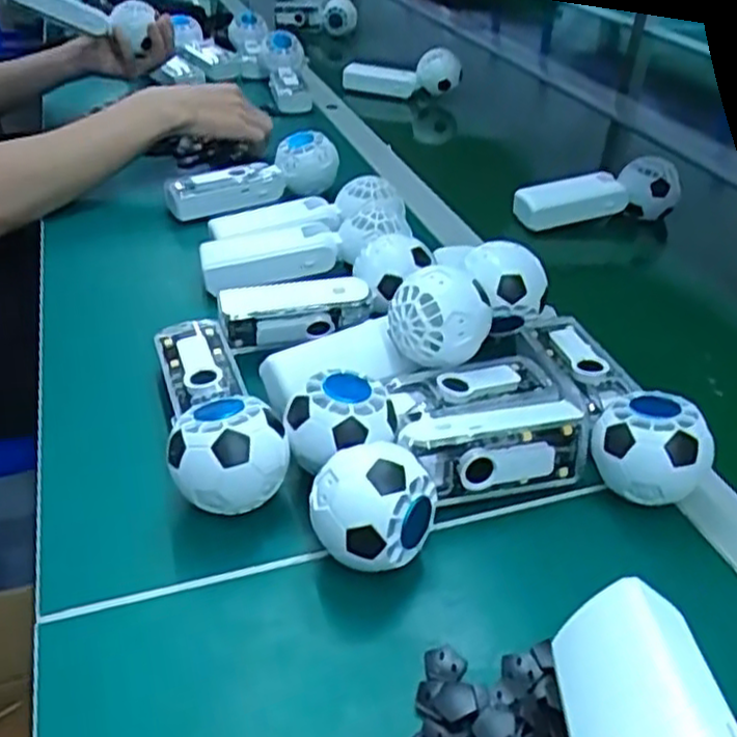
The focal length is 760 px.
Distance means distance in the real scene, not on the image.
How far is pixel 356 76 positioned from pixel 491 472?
35.30 inches

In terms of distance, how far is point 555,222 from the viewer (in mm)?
762

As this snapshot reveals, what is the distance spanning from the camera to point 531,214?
743mm

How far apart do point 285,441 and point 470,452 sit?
101 millimetres

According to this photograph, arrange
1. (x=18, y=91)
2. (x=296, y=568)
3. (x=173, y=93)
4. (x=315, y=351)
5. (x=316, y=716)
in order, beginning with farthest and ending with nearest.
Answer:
(x=18, y=91) > (x=173, y=93) > (x=315, y=351) > (x=296, y=568) > (x=316, y=716)

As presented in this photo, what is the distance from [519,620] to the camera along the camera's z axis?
37.3 centimetres

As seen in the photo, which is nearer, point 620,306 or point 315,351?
point 315,351

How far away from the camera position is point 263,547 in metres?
0.399

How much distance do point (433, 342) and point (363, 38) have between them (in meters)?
2.185

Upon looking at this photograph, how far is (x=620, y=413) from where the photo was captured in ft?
1.397

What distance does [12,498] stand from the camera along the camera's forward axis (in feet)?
4.295

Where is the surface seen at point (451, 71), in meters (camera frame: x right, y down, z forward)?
(0.118, -0.427, 1.087)

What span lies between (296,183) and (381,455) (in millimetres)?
451

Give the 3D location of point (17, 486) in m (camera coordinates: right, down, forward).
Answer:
(-0.607, 0.204, 1.309)

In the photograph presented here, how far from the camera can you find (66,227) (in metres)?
0.704

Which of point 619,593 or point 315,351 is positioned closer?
point 619,593

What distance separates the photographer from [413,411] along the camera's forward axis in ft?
1.449

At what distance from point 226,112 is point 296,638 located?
0.628 metres

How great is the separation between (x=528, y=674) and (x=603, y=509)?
0.128m

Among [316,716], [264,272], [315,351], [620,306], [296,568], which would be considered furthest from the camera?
[620,306]

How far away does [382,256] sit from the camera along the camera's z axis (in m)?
0.557

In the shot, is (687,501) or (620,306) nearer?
(687,501)

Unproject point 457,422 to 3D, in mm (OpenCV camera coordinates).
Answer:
(49, 30, 422)
